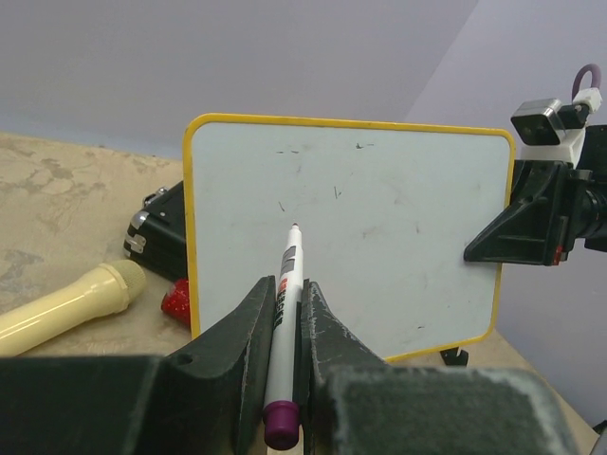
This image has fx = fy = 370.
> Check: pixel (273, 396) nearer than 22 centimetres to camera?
Yes
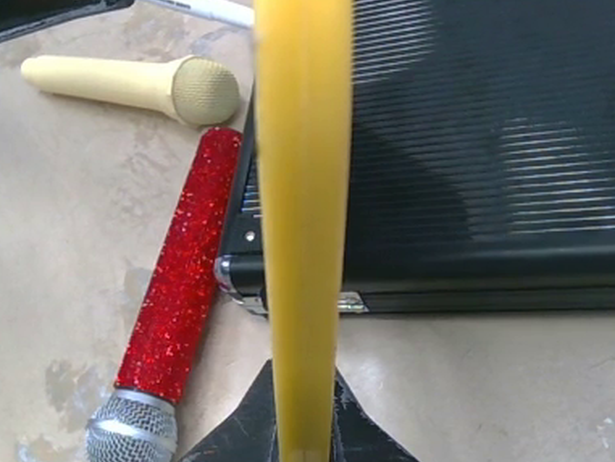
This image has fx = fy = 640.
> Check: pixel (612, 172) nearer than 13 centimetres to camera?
No
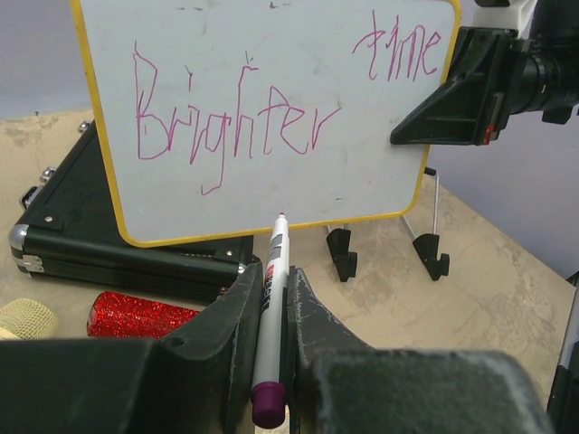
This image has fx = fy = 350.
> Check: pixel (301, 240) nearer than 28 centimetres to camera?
No
